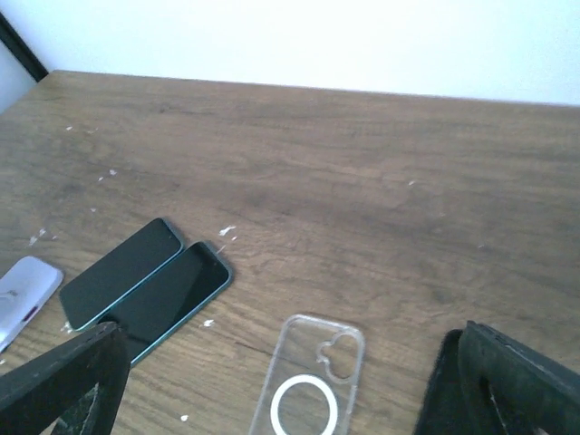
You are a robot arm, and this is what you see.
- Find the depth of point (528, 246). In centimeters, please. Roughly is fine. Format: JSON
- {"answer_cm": 34}
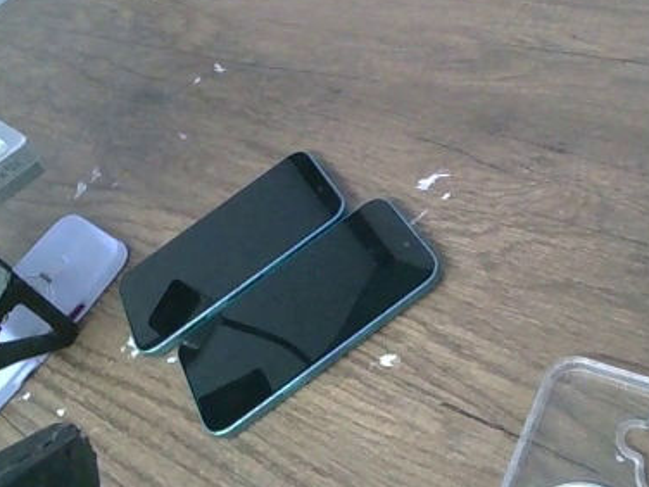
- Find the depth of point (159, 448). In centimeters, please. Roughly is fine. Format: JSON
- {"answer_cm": 37}
